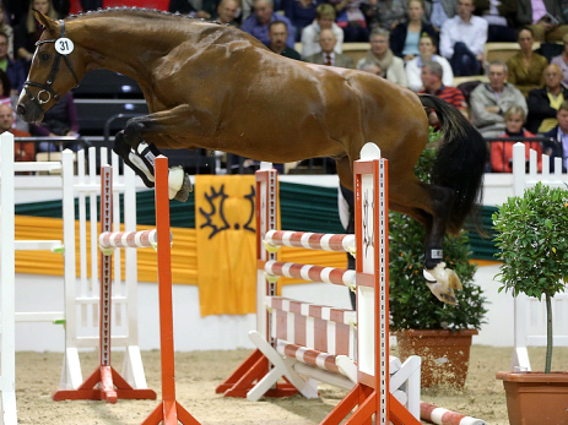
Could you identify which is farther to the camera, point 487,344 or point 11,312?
point 487,344

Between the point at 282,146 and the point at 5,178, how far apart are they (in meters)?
1.83

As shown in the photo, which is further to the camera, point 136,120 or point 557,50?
point 557,50

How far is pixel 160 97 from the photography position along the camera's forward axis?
8804mm

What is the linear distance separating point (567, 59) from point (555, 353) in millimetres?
5144

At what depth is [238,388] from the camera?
10.9 metres

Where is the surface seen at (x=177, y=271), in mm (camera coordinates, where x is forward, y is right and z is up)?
(15206, -862, -476)

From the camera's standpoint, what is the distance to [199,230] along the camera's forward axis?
15.2 metres

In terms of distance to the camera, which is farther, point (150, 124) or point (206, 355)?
point (206, 355)

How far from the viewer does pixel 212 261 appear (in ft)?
49.7

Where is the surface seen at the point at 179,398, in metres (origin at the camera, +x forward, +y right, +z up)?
(10.70, -0.59, -1.06)

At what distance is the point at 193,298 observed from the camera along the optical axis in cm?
1528

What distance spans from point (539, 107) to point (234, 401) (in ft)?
26.2

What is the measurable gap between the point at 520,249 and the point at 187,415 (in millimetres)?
1525

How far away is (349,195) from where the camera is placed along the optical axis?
35.5 feet

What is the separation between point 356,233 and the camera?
7.64m

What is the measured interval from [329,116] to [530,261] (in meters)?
1.82

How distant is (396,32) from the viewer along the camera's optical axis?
19.7m

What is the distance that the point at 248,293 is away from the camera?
1521 cm

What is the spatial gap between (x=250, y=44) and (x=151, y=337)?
6.67 m

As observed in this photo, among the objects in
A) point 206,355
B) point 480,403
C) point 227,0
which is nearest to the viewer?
point 480,403

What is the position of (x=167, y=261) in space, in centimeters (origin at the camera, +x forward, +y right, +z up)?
(756, -47, -20)

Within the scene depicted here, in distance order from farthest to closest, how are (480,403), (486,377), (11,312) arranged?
(486,377) > (480,403) > (11,312)
